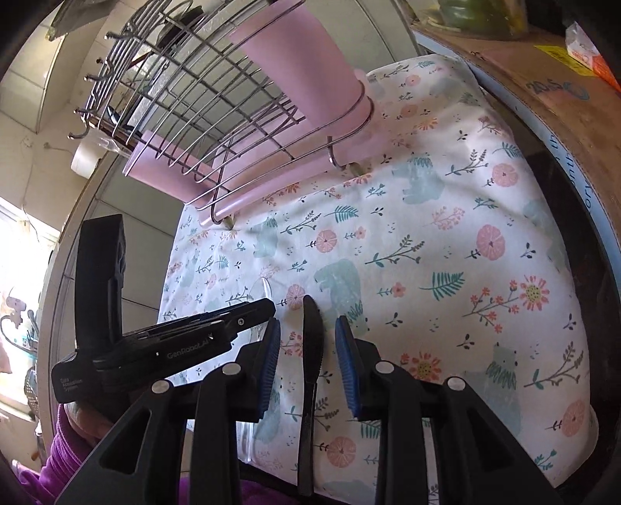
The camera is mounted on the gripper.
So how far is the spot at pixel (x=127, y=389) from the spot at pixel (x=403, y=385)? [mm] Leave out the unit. 133
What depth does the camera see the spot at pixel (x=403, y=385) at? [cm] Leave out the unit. 6.9
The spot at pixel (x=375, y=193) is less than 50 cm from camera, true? yes
